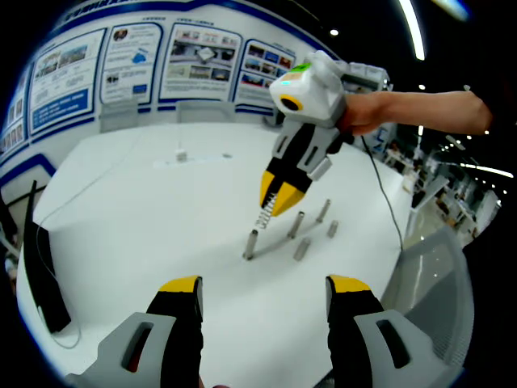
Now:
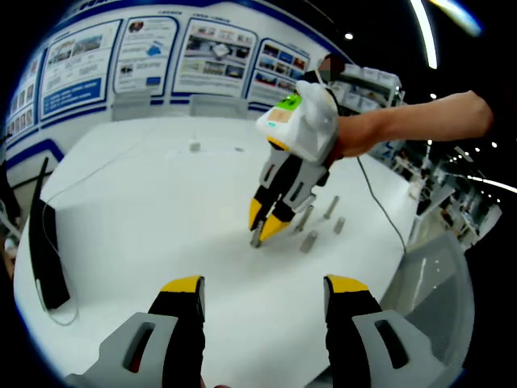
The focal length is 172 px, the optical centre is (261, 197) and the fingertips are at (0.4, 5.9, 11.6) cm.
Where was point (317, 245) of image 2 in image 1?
[311, 251]
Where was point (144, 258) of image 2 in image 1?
[139, 275]
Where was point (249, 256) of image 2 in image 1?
[243, 268]
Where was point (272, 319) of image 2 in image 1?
[270, 328]
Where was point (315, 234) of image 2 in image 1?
[308, 241]
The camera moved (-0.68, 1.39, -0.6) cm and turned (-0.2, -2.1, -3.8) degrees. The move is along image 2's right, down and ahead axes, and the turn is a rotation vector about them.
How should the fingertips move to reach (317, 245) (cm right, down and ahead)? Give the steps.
Same point in image 1: (311, 251)
Lens distortion: small
Corrected for the turn = (311, 251) rotated by (0.2, 2.1, 3.8) degrees = (314, 254)
Disparity in y = 254 - 245 = 9 px, too small to triangulate
Depth by eye ~ 30.2 cm
Right of the camera ~ 10.7 cm
Down from the camera ~ 8.9 cm
Offset = (right, down, depth) - fingertips = (10.7, 8.9, 30.2) - (0.4, 5.9, 11.6) = (10.3, 3.0, 18.6) cm
Between the fingers? no
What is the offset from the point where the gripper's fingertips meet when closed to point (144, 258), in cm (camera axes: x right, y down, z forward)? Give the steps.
Same point in image 1: (139, 275)
Lens distortion: too large to triangulate
Depth by eye ~ 19.0 cm
Right of the camera ~ -16.5 cm
Down from the camera ~ 8.6 cm
Offset = (right, down, depth) - fingertips = (-16.5, 8.6, 19.0) - (0.4, 5.9, 11.6) = (-16.9, 2.7, 7.4) cm
Between the fingers? no
